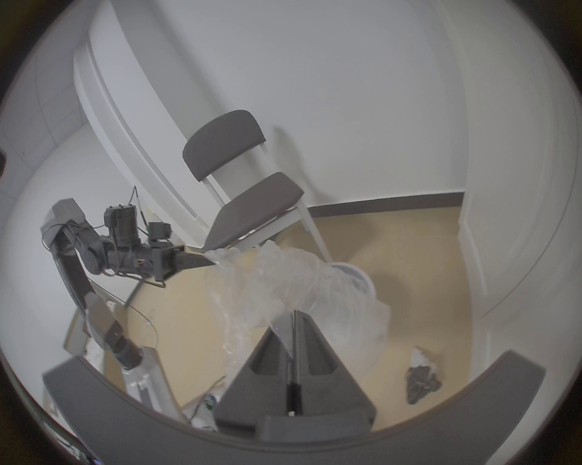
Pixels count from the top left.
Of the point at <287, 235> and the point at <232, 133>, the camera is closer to the point at <232, 133>.
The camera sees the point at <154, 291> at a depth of 158.2 centimeters.
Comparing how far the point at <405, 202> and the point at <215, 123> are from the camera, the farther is the point at <405, 202>.
